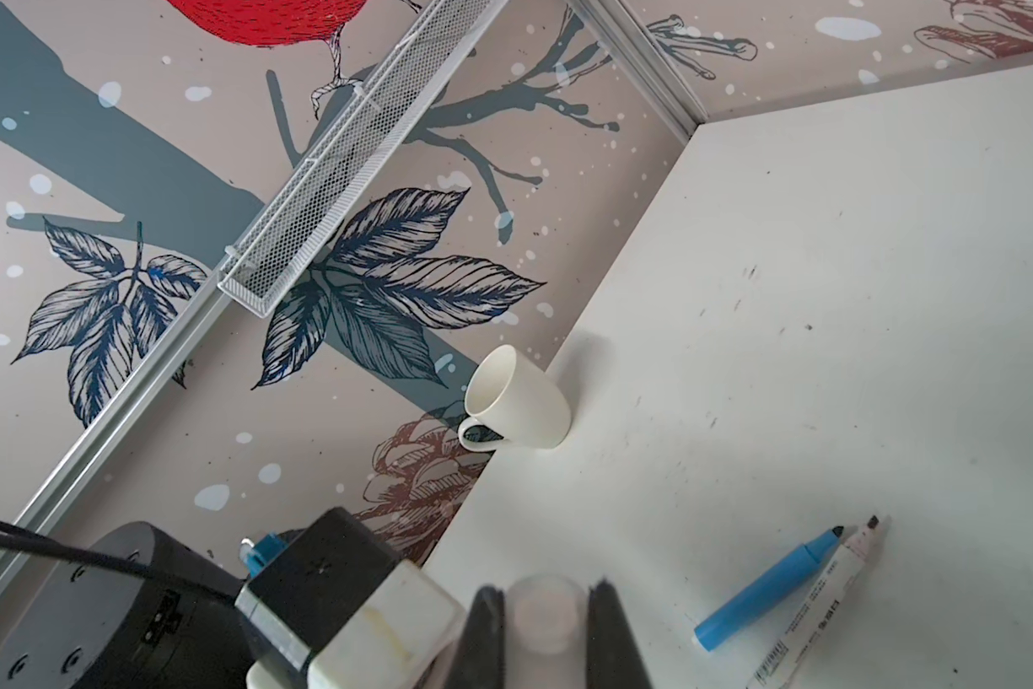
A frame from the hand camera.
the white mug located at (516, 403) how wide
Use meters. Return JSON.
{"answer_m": 0.108}

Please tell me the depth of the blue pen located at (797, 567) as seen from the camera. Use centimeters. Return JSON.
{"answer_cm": 36.5}

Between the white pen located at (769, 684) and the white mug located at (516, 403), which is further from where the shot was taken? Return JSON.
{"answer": "white mug"}

